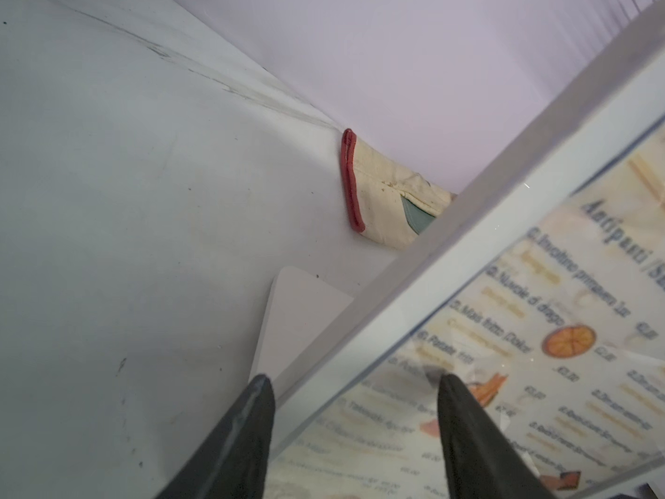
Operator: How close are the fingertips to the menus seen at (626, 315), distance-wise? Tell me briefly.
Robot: The distance separating the menus seen at (626, 315) from the fingertips is 0.08 meters.
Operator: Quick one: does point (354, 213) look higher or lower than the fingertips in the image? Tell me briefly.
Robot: Point (354, 213) is higher in the image.
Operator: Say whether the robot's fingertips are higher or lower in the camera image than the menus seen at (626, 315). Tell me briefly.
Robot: In the camera image, the robot's fingertips appear lower than the menus seen at (626, 315).
